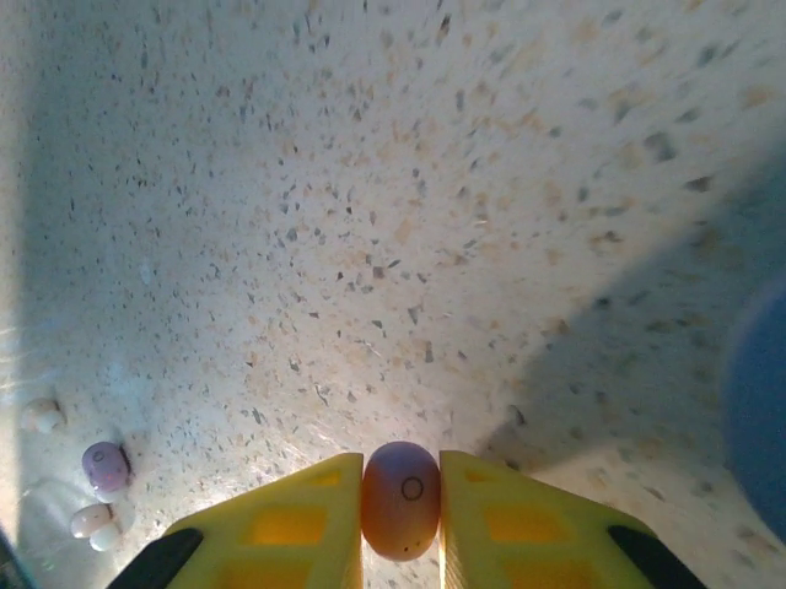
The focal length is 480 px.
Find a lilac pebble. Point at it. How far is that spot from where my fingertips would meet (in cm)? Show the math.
Where the fingertips would meet: at (401, 477), depth ≈ 9.3 cm
Lilac pebble: at (105, 463), depth ≈ 20.4 cm
Ahead = object depth − fingertip depth = 20.4 − 9.3 = 11.1 cm
Right of the fingertips ≈ -12.5 cm
Down from the fingertips ≈ 3.6 cm
Straight-line distance = √(ahead² + right² + down²) = √(11.1² + (-12.5)² + 3.6²) = 17.1 cm
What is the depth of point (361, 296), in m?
0.111
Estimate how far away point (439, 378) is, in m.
0.101
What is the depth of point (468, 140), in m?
0.089
